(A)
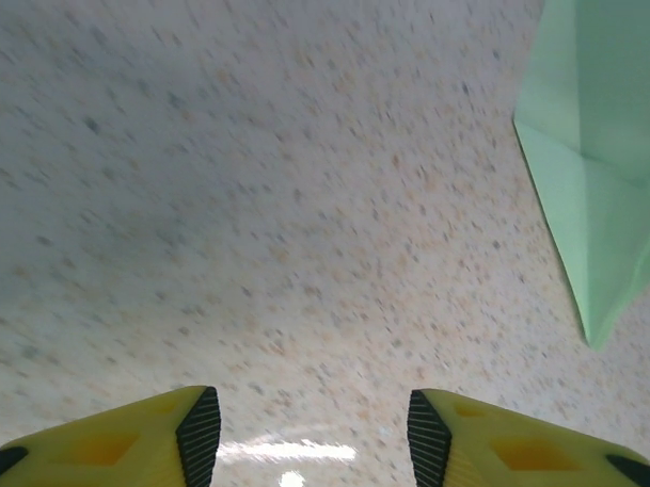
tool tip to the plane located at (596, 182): 21.8 centimeters
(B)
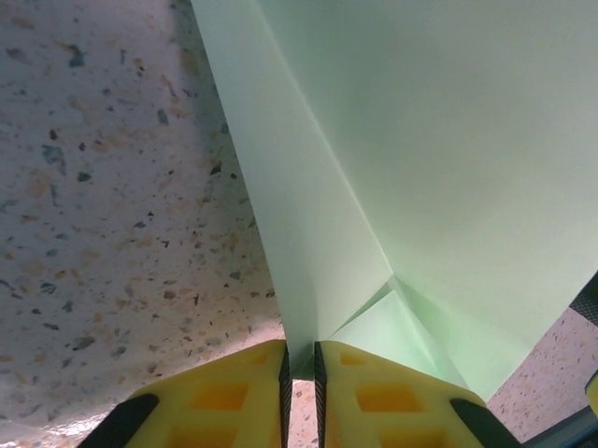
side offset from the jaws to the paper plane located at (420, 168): right: 3.5 centimeters
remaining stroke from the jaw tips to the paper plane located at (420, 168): 3.9 centimeters
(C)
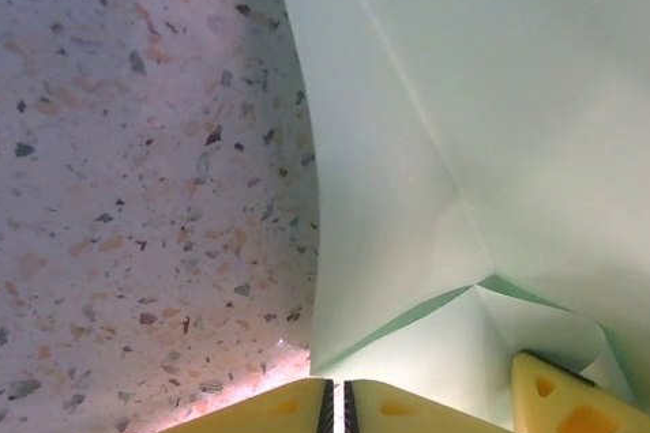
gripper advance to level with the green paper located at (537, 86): 3.0 centimeters
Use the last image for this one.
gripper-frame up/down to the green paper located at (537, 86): up: 4.9 centimeters
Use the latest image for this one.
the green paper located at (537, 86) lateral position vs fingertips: right: 3.6 centimeters
